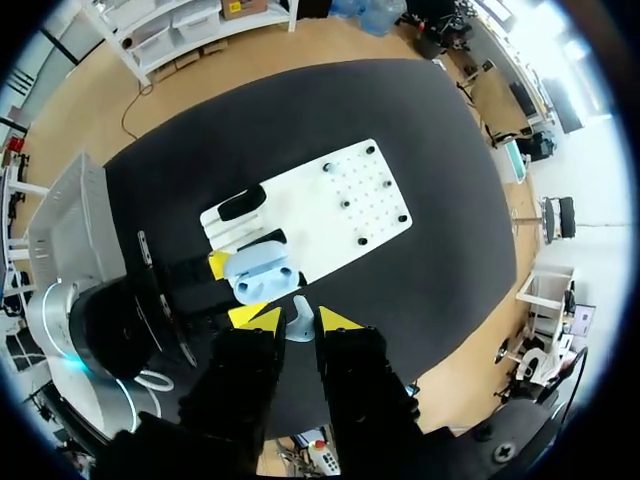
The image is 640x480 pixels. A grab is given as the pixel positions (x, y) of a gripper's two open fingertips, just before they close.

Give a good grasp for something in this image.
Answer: [[217, 215], [267, 189]]

